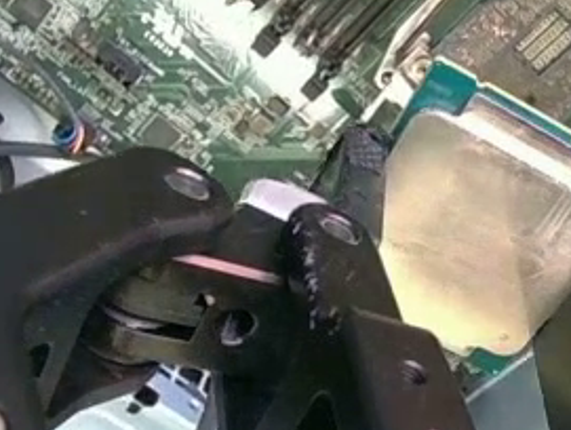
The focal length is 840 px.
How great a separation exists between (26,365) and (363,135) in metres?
0.083

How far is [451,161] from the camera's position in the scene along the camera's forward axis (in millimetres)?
136

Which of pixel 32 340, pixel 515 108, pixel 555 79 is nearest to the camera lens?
pixel 32 340

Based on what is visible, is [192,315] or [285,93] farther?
[285,93]

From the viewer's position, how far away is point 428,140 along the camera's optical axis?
13.5 centimetres

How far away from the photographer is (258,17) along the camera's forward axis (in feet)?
0.945

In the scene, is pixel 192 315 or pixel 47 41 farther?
pixel 47 41

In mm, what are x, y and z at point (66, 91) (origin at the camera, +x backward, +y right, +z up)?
(-315, -76, 43)

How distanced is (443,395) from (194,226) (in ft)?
0.121

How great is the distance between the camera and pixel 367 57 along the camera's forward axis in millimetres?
289

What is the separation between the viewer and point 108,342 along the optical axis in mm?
102

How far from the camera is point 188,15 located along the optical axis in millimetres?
293

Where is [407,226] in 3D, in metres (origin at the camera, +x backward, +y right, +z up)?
(-0.144, 0.021, -0.002)

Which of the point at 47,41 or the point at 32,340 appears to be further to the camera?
the point at 47,41

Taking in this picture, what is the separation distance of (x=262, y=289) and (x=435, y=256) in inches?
1.91

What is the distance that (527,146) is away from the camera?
0.135m

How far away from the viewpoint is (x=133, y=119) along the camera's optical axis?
0.316 m

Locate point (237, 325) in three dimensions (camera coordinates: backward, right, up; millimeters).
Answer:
(-110, -6, -14)

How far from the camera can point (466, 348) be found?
15.7 cm

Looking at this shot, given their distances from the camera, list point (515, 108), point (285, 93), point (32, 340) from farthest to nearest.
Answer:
point (285, 93) → point (515, 108) → point (32, 340)

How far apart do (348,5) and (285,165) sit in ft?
0.213
